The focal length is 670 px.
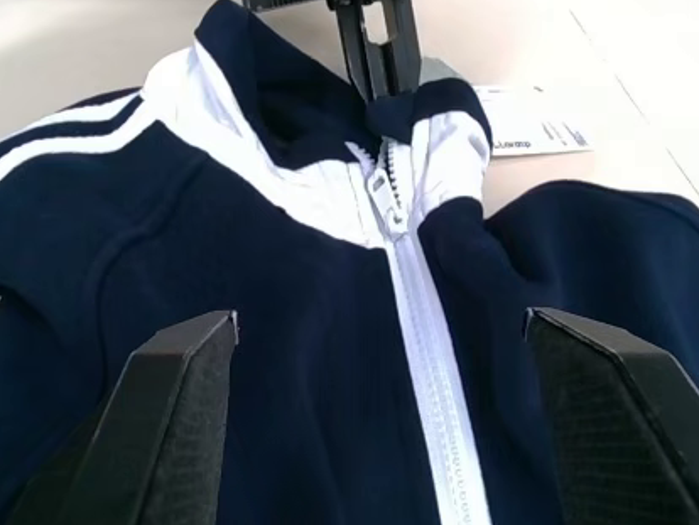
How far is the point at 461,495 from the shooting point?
0.612 feet

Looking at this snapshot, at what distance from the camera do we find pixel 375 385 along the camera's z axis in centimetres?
20.2

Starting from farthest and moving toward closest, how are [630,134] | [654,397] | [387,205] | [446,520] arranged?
[630,134], [387,205], [446,520], [654,397]

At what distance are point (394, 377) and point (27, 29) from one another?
26.0cm

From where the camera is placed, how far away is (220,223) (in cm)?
22.3

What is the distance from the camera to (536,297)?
0.212 meters

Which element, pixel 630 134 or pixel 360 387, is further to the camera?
pixel 630 134

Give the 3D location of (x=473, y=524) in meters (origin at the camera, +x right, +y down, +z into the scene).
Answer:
(0.034, 0.072, 0.183)

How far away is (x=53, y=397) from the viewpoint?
173mm

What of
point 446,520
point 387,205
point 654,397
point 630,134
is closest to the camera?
point 654,397

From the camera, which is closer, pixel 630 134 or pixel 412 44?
pixel 412 44

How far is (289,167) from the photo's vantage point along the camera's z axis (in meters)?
0.254

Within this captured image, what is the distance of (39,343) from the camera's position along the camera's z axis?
0.596 feet

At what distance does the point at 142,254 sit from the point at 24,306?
3.7 centimetres

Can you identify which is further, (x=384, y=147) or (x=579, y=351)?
(x=384, y=147)

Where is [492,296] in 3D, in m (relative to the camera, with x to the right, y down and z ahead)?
(0.045, 0.011, 0.211)

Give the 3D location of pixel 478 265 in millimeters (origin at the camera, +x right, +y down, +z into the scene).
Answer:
(42, 1, 218)

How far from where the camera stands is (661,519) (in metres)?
0.064

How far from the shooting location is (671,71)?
448 millimetres

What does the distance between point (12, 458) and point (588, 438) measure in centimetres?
13.9

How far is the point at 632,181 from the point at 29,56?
0.312 metres

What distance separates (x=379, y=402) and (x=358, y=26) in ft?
0.550
